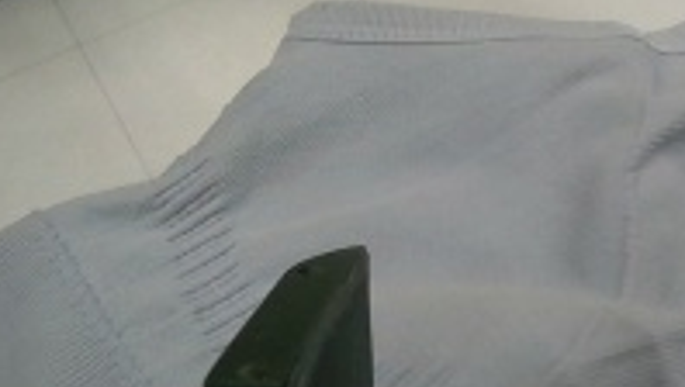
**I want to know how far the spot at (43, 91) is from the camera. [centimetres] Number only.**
28.2

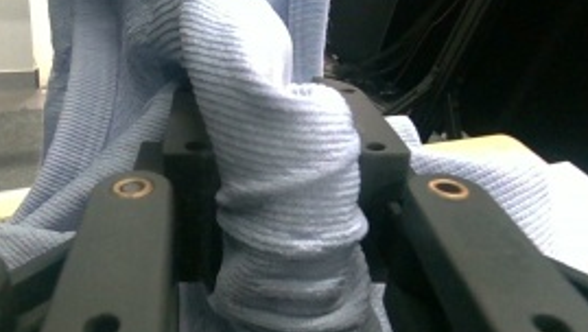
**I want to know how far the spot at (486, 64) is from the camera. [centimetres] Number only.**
166.3

